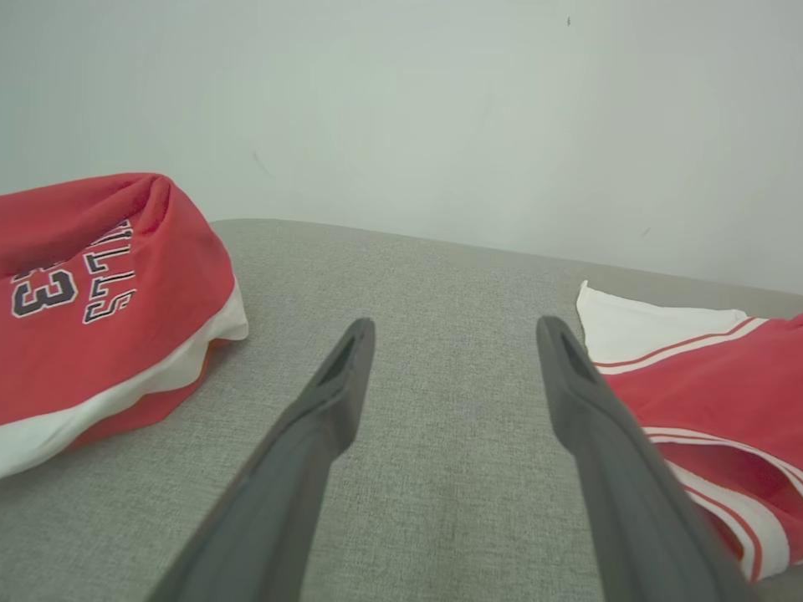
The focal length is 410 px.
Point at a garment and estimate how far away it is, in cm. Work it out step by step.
Position in the image: (79, 298)
Edge pixels: (19, 192), (89, 442)
Apparent size = sqrt((89 - 19)^2 + (442 - 192)^2) = 260 px
Real size ≈ 13.0 cm
Distance from the camera = focal length * real size / apparent size = 410 * 13.0 / 260 = 20.5 cm
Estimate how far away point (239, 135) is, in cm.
57.7
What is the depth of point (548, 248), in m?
0.632
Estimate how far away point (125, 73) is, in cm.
54.4
